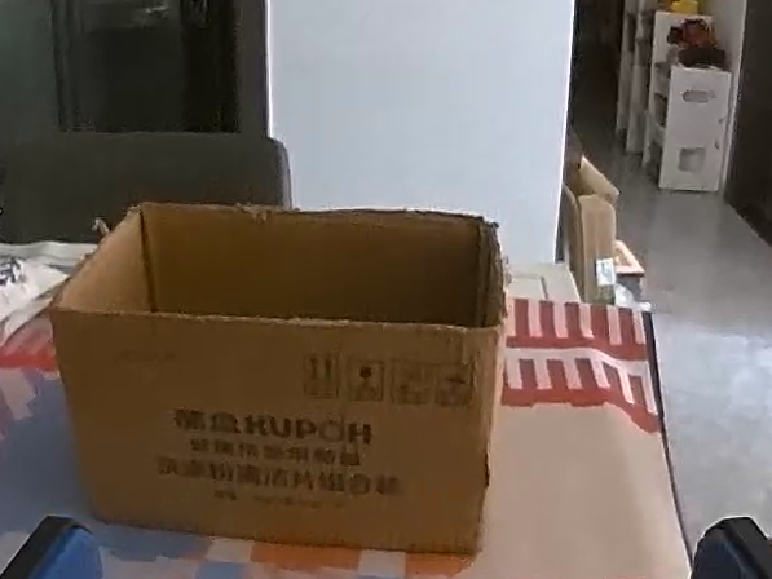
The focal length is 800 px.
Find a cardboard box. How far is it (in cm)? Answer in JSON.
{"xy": [273, 375], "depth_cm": 37.9}
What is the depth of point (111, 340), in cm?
37.8
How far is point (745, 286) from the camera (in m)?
2.58
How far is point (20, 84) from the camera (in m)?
1.65
